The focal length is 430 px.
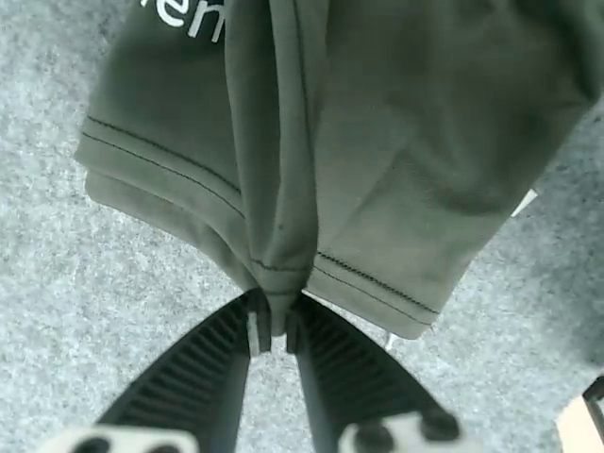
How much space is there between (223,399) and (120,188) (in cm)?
11.2

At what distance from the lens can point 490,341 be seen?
8.56 inches

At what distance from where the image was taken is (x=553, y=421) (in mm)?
234

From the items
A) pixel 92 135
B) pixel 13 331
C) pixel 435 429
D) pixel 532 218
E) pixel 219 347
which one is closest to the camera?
pixel 435 429

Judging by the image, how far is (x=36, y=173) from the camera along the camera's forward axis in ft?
0.606

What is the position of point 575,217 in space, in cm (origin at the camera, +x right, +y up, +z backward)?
(12.3, 0.4, -19.2)

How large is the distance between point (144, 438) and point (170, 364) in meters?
0.023

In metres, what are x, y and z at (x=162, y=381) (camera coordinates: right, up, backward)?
(-0.029, -0.032, -0.090)

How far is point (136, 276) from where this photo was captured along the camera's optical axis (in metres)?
0.204

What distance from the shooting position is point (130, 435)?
7.3 cm

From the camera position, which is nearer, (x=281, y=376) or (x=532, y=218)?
(x=532, y=218)

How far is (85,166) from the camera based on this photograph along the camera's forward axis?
16.9 cm

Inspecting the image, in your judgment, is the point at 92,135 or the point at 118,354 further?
the point at 118,354

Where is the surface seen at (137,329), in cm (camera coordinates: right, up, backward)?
(-8.2, -5.1, -21.5)

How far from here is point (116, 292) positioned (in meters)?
0.207

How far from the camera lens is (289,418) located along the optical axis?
238 mm

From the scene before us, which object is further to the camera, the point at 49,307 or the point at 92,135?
the point at 49,307

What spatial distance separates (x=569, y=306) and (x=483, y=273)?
0.048 metres

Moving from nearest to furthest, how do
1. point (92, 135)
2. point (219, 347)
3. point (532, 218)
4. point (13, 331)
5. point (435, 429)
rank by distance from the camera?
point (435, 429) < point (219, 347) < point (92, 135) < point (532, 218) < point (13, 331)

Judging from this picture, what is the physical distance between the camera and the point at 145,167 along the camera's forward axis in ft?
0.531

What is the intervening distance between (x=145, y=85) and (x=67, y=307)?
121mm

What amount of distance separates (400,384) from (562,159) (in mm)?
144

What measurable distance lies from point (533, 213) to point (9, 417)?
296 millimetres
